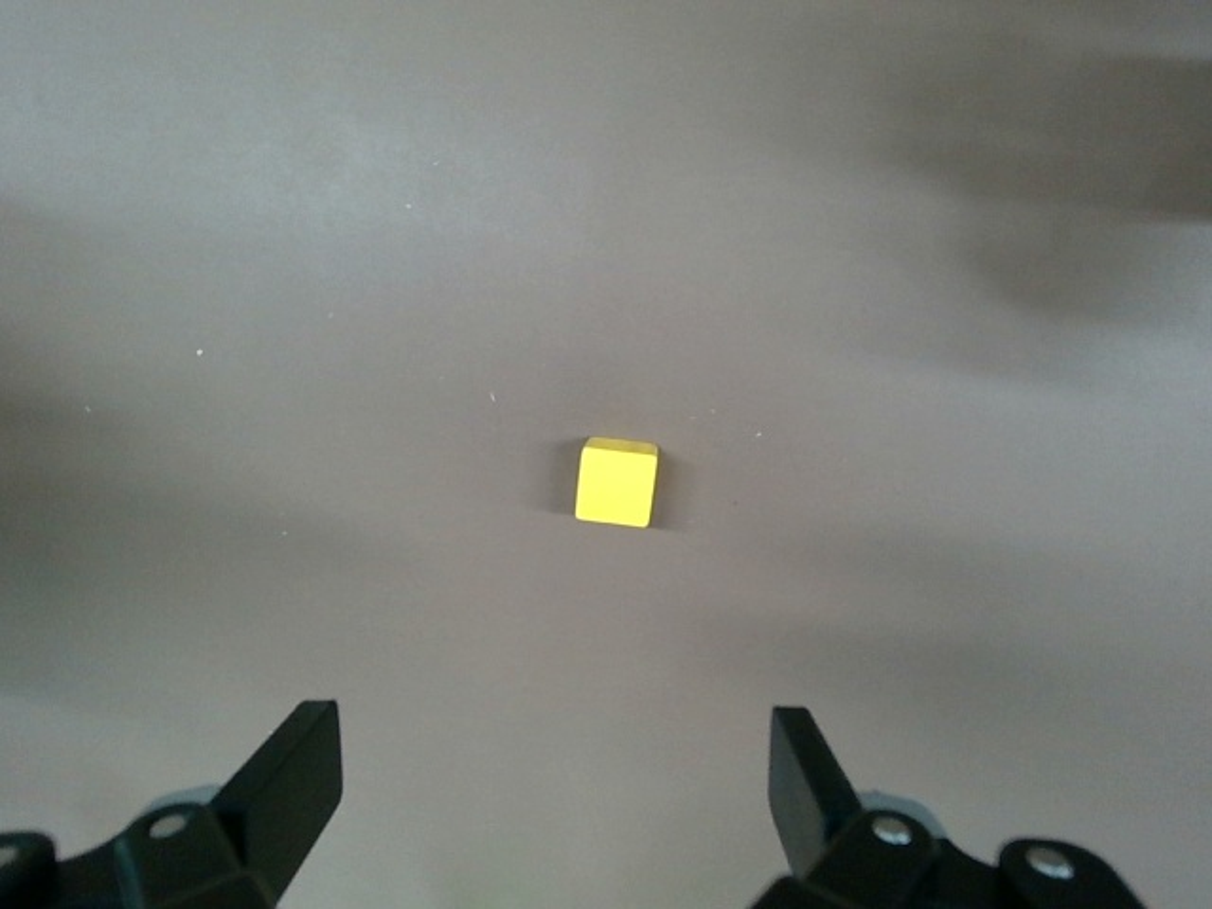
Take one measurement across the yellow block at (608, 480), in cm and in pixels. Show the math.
Physical size ≈ 4.9 cm
Edge pixels: (580, 477), (654, 486)
Size in pixels = sqrt((654 - 580)^2 + (486 - 477)^2) = 75 px
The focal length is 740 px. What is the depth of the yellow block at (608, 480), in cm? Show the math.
Depth = focal length * physical size / size in pixels = 740 * 4.9 / 75 = 48.3 cm
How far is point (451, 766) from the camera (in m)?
0.58
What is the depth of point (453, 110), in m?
0.49
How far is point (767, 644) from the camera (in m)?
0.55
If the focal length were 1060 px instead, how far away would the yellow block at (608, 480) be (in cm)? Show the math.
Depth = focal length * physical size / size in pixels = 1060 * 4.9 / 75 = 69.3 cm
